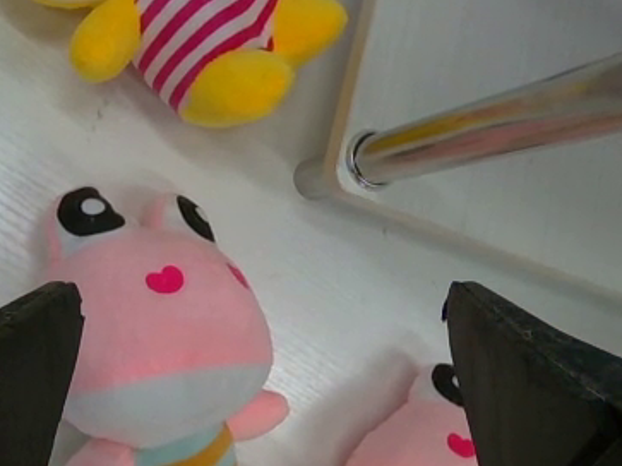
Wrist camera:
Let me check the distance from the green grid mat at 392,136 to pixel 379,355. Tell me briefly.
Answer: I can't spot any green grid mat.
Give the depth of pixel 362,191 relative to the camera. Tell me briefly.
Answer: Pixel 362,191 sits 33.4 centimeters from the camera.
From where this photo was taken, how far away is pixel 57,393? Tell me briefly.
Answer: Measured from the camera, pixel 57,393 is 13.6 centimeters away.
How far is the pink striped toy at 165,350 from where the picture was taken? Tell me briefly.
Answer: Looking through the camera, the pink striped toy at 165,350 is about 25.9 centimeters away.
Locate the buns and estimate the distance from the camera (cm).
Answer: I don't see the buns anywhere in the frame.
